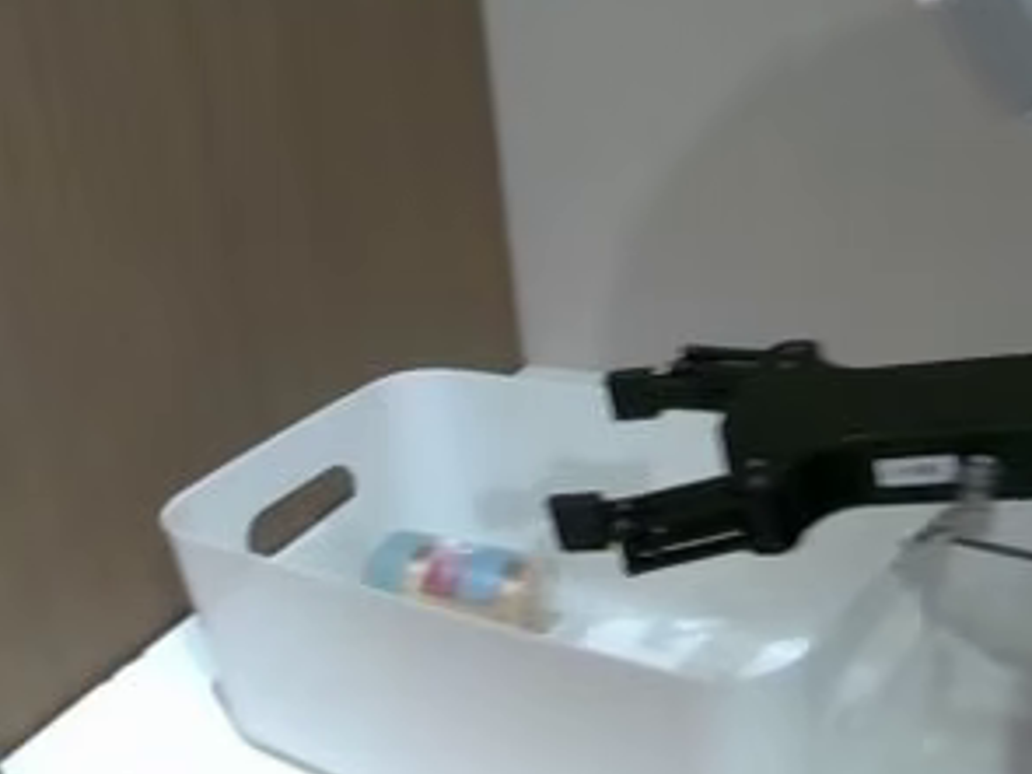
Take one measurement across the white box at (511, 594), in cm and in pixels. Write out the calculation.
Actual size ~ 31.2 cm
Opposite edges: (214, 477), (897, 747)
Size in the image = sqrt((897 - 214)**2 + (747 - 477)**2) = 734 px
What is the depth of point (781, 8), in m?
0.786
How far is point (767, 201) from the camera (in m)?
0.838
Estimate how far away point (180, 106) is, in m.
0.704
